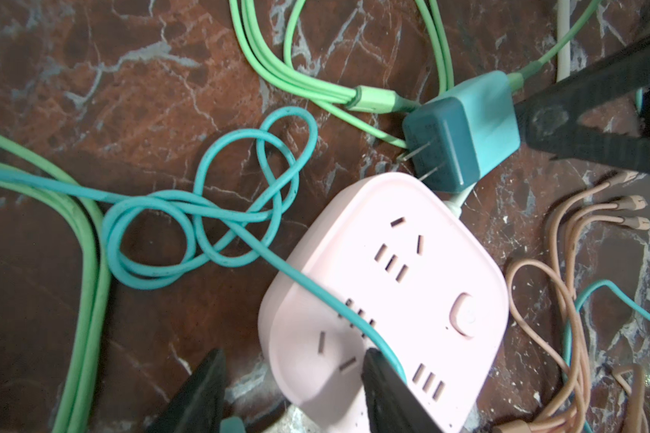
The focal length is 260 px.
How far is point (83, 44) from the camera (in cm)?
10.3
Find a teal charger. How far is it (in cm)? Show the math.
Location: (460, 131)
Endpoints: (441, 94), (488, 172)
Size in the image = sqrt((488 - 441)^2 + (172 - 94)^2) = 91 px
Actual size ≈ 4.2 cm
Depth = focal length * actual size / size in the image = 260 * 4.2 / 91 = 12.0 cm
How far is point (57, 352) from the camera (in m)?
0.096
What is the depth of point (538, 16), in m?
0.184
